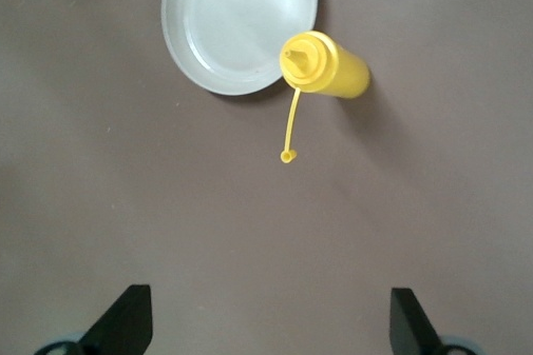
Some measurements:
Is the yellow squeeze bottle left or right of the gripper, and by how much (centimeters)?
2.3 cm right.

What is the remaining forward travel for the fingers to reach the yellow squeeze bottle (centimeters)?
15.1 cm.

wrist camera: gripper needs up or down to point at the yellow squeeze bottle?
Up.

